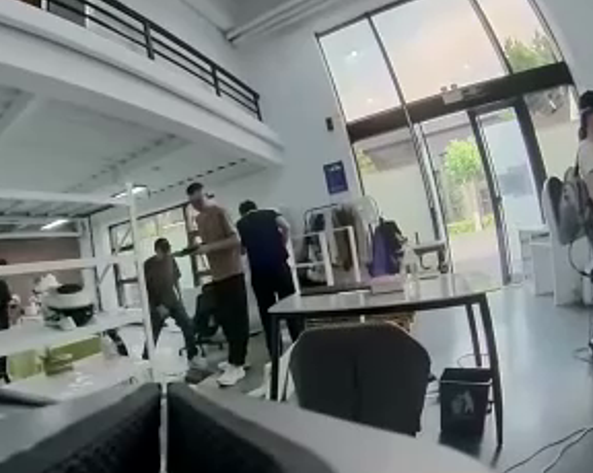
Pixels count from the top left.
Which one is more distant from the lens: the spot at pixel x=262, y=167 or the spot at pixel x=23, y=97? The spot at pixel x=262, y=167.
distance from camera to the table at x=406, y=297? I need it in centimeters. 166 cm.
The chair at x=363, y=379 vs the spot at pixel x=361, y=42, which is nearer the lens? The chair at x=363, y=379.
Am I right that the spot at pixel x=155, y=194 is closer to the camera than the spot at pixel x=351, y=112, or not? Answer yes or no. No.
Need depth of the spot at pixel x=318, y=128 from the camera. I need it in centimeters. 523 cm.
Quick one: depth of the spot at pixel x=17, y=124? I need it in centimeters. 183 cm.
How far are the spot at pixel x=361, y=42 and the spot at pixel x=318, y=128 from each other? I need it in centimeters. 173 cm.
